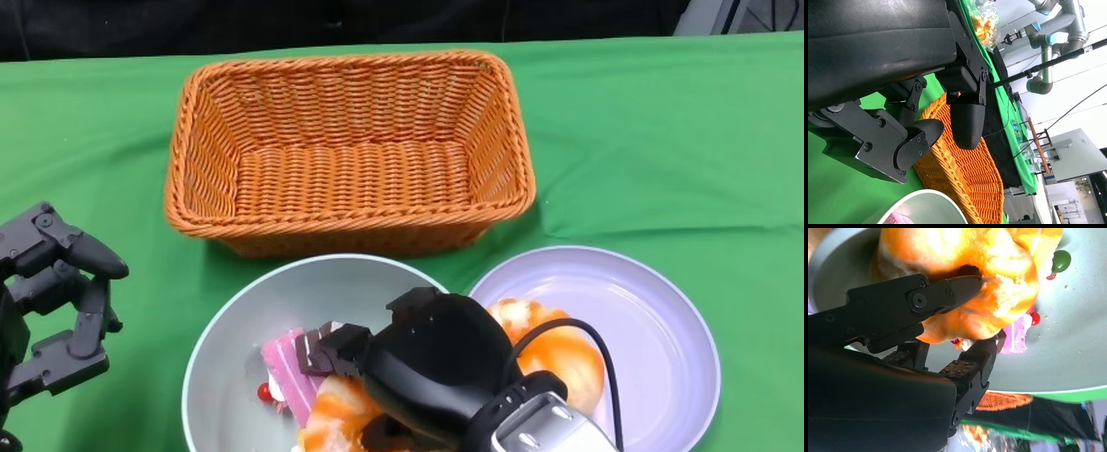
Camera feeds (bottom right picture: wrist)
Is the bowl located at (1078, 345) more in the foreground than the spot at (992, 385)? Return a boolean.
true
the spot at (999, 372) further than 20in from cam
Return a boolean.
false
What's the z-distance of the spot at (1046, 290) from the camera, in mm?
~176mm
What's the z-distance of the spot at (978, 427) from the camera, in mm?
~903mm
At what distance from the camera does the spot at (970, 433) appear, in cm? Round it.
~91cm
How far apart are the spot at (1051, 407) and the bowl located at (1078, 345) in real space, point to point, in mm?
~931mm
